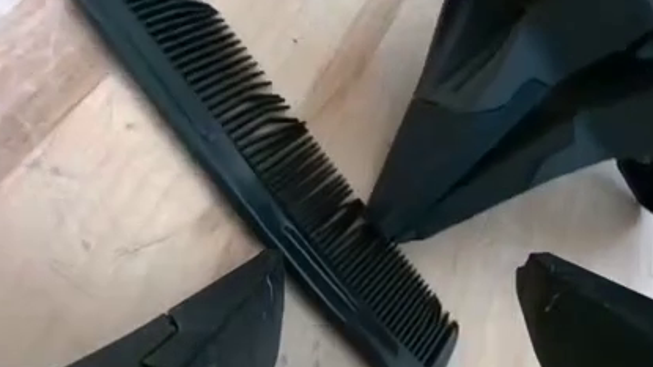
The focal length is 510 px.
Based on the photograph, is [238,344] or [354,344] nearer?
[238,344]

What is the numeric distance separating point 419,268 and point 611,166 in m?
0.10

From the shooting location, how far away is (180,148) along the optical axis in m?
0.11

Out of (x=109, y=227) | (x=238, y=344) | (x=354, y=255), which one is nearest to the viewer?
(x=238, y=344)

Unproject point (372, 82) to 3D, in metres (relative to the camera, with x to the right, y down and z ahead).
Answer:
(0.013, -0.029, 0.145)

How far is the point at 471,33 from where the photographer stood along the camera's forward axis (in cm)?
12.2

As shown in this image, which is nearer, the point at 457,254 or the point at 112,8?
the point at 112,8

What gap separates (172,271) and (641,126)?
0.11 m

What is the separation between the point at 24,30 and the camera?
107 mm

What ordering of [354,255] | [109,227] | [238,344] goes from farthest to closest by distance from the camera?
1. [354,255]
2. [109,227]
3. [238,344]

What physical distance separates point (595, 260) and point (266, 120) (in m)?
0.12

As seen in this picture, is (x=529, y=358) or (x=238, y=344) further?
(x=529, y=358)

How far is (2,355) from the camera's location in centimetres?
8.8

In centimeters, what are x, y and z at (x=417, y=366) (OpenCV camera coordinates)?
(2.2, 4.3, 12.0)

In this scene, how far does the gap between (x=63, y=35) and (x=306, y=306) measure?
0.08 meters

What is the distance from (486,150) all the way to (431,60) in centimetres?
2.8

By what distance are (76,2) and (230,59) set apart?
0.04 metres

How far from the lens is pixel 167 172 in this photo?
0.364 feet

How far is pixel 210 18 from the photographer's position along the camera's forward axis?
0.13 m

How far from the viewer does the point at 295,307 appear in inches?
4.48

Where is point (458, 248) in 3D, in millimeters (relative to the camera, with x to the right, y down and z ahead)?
(37, 18, 140)

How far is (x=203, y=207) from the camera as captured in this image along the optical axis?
112mm

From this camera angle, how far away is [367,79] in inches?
5.70
